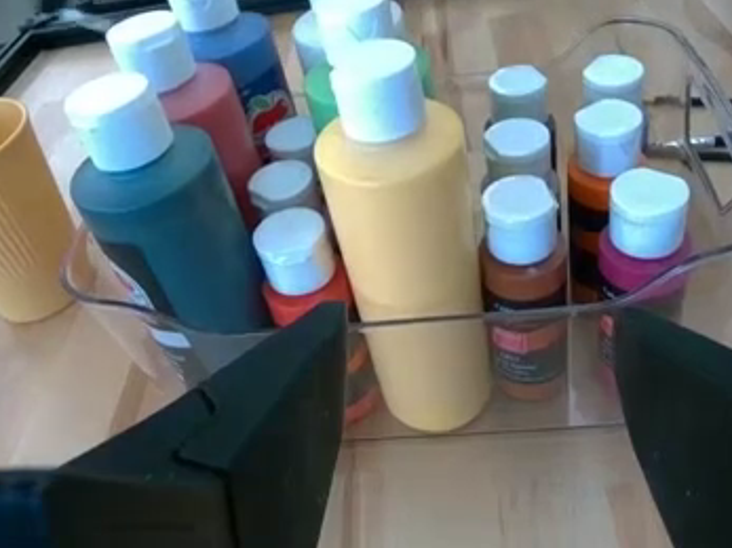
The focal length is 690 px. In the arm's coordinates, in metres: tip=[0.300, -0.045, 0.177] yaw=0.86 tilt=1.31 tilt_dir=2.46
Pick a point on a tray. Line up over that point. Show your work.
Tray: pixel (682, 114)
Going straight down, the gripper lands: below the image
Offset right in the image ≈ 0.146 m
Offset up in the image ≈ 0.325 m
Image right, in the arm's axes = (cos(yaw), sin(yaw)) = (cos(0.86), sin(0.86)) = (0.652, 0.758)
Image up, in the arm's axes = (-sin(yaw), cos(yaw)) = (-0.758, 0.652)
Move = offset right × image right + offset up × image up = 0.146 × (0.652, 0.758) + 0.325 × (-0.758, 0.652) = (-0.151, 0.323) m
Goal = tip + move = (0.300, -0.045) + (-0.151, 0.323) = (0.149, 0.278) m
Length of the move = √((-0.151)² + 0.323²) = 0.357 m
Lined up before the move (within 0.02 m)? 0.357 ≥ 0.02, so no
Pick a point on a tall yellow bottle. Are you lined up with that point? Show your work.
Tall yellow bottle: pixel (393, 161)
Going straight down, the gripper lands: below the image
Offset right in the image ≈ -0.021 m
Offset up in the image ≈ 0.099 m
Image right, in the arm's axes = (cos(yaw), sin(yaw)) = (cos(0.86), sin(0.86)) = (0.652, 0.758)
Image up, in the arm's axes = (-sin(yaw), cos(yaw)) = (-0.758, 0.652)
Move = offset right × image right + offset up × image up = -0.021 × (0.652, 0.758) + 0.099 × (-0.758, 0.652) = (-0.089, 0.049) m
Goal = tip + move = (0.300, -0.045) + (-0.089, 0.049) = (0.211, 0.004) m
Length of the move = √((-0.089)² + 0.049²) = 0.102 m
Lined up (within 0.02 m)? 0.102 ≥ 0.02, so no
